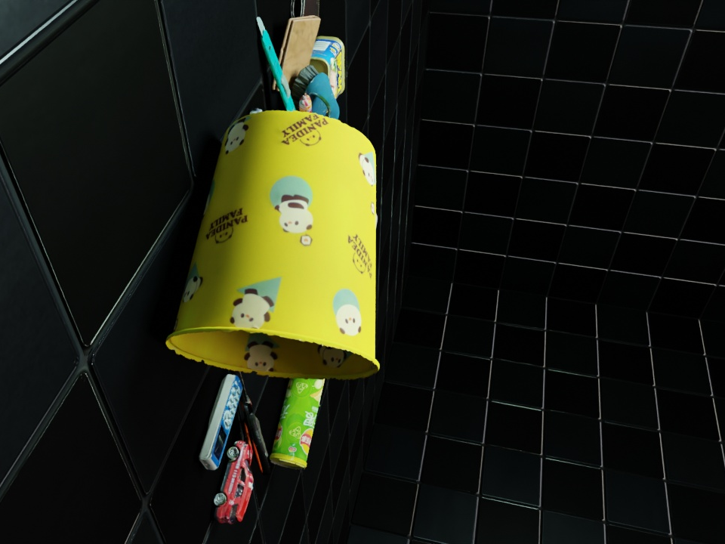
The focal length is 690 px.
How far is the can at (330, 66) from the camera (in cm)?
113.1
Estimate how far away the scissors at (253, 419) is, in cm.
102.3
